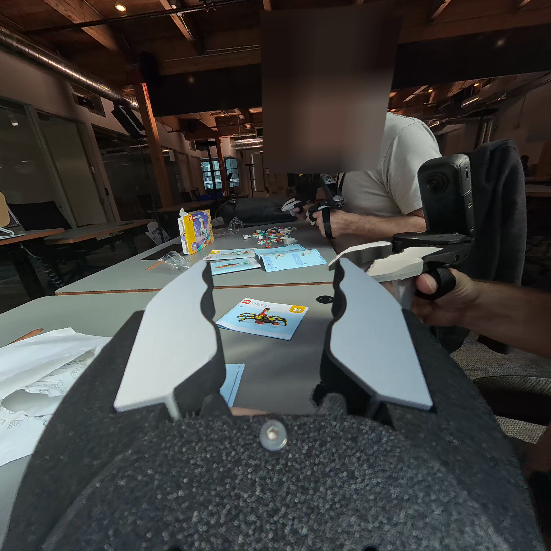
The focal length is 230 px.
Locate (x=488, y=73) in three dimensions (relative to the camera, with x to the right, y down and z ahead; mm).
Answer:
(3512, -3327, 3815)

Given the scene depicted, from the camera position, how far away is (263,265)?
677mm

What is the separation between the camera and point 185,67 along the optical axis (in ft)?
13.31

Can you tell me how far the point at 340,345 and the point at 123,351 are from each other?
0.07 meters

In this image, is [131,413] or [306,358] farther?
[306,358]

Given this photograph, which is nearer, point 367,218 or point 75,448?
point 75,448

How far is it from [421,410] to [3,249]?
227.8cm

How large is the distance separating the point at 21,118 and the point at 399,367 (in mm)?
5762

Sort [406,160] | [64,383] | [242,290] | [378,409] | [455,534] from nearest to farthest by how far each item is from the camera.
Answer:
[455,534] → [378,409] → [64,383] → [242,290] → [406,160]

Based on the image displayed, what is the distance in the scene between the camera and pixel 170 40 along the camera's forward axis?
3894 millimetres

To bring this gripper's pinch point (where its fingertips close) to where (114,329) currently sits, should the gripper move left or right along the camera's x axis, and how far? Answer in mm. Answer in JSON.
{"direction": "left", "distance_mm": 280}

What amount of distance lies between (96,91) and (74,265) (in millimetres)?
3007

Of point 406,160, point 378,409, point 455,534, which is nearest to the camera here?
point 455,534

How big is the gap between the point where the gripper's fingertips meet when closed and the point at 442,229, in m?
0.24

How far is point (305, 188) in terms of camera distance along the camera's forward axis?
773 mm

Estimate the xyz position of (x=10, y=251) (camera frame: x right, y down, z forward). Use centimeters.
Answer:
(-170.9, -15.5, 149.3)

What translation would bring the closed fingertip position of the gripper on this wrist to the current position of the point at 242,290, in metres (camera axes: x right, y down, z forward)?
(-0.074, 0.043, 0.374)

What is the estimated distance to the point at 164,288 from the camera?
0.10 metres

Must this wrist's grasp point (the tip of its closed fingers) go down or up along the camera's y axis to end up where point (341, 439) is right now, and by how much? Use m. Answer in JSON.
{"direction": "down", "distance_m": 0.044}

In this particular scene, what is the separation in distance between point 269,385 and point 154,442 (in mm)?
233

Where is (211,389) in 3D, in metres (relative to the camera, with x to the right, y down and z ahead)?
(-0.020, 0.036, 0.072)

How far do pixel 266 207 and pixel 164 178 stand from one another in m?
4.26

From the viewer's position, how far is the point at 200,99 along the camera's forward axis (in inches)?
168.71

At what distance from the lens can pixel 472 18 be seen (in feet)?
11.35

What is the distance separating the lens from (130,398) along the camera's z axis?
59 mm

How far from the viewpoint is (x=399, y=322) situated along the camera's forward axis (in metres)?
0.08

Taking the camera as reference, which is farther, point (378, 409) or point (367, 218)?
point (367, 218)
